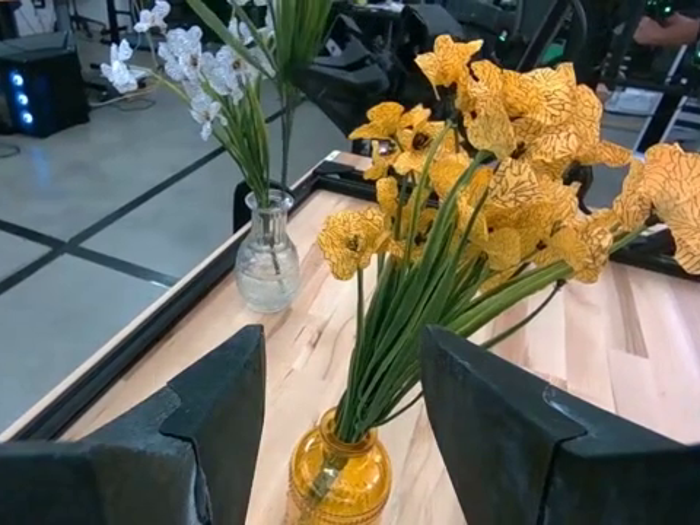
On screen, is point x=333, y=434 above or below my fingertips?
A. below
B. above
A
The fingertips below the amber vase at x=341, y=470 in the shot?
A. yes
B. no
B
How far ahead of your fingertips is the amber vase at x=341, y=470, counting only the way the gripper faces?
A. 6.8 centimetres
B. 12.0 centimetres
B
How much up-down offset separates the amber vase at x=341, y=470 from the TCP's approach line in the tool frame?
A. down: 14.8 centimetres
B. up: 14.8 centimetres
A
